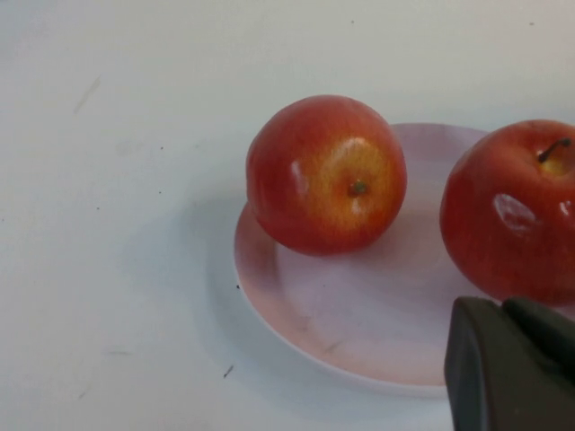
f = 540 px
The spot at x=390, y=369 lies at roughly 24 centimeters from the camera.
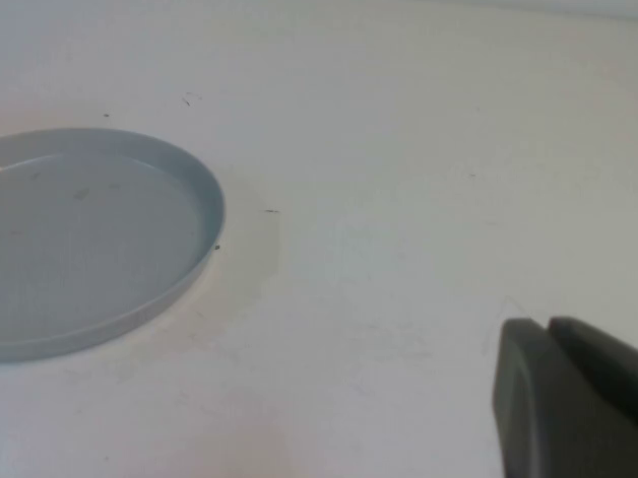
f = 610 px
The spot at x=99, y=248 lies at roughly 33 centimeters from the camera.
